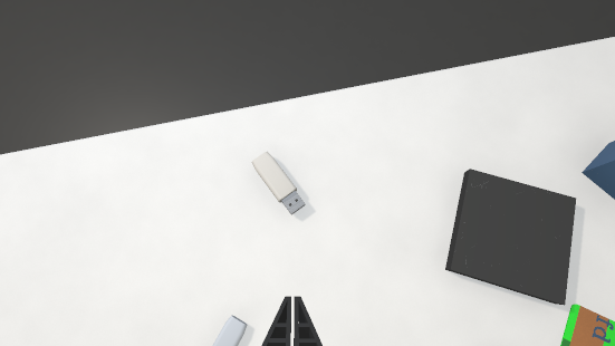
(1) What's farther from the viewpoint: the point at (242, 186) or the point at (440, 66)?
Solution: The point at (440, 66).
(2) What is the distance between the plug located at (278, 182) and the point at (89, 154), measured point to point?
Solution: Around 14.7cm.
(3) Tell me how much more distant the point at (160, 105) is than the point at (434, 285).
Solution: 91.3cm, approximately.
